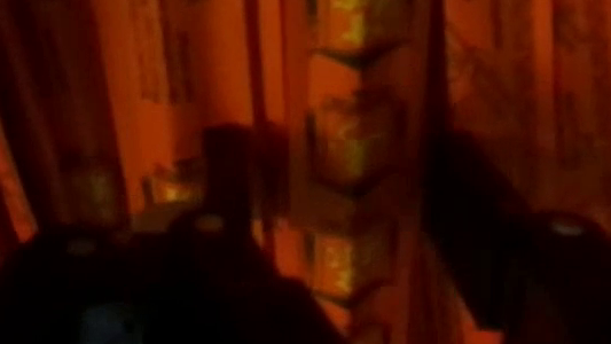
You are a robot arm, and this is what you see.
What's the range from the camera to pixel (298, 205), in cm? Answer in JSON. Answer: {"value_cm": 16.3}
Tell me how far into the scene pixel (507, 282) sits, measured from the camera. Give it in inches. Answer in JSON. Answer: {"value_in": 5.5}
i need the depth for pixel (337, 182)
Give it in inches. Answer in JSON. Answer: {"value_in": 6.1}
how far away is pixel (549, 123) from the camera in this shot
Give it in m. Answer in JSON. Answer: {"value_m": 0.172}
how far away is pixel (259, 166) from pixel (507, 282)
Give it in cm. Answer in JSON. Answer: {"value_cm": 5.0}
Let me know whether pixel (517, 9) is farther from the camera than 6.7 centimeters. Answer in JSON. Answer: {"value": true}
